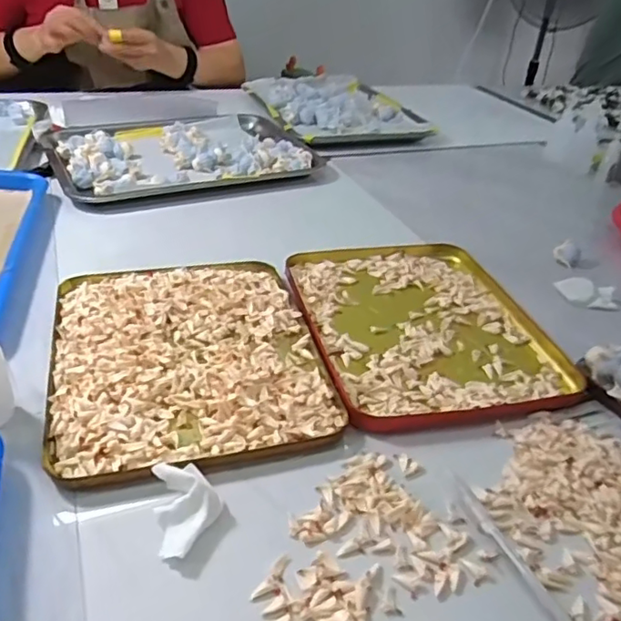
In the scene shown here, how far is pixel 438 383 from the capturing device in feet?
1.488

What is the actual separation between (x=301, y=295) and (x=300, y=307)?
0.101 feet

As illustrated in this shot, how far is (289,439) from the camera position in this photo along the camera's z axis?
38.9 centimetres

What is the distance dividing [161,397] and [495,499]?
239 mm

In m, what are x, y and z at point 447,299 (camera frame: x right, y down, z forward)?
(0.134, -0.011, 0.566)

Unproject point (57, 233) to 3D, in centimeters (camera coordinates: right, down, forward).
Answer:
(-27.7, -8.4, 63.3)

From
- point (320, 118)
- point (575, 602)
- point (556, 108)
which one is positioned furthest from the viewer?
point (556, 108)

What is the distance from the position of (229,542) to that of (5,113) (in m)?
0.842

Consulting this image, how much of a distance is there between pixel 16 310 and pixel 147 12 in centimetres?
83.1

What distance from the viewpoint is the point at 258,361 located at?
454mm

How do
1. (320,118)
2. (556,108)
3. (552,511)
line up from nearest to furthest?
(552,511)
(320,118)
(556,108)

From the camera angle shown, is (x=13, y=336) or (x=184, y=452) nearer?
(x=184, y=452)

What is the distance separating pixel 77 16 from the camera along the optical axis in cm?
94.7

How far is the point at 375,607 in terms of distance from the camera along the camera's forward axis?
0.307 m

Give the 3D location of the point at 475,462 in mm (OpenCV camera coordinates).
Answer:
(112, 103, 392)

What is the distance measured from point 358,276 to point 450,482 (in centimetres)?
27.0

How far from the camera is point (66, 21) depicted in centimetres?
94.6

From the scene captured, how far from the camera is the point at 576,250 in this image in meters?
0.651

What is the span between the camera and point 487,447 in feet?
1.327

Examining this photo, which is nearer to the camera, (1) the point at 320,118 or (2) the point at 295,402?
(2) the point at 295,402

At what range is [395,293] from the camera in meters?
0.578

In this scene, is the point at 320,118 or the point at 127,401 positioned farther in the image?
the point at 320,118

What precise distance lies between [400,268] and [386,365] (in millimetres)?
168
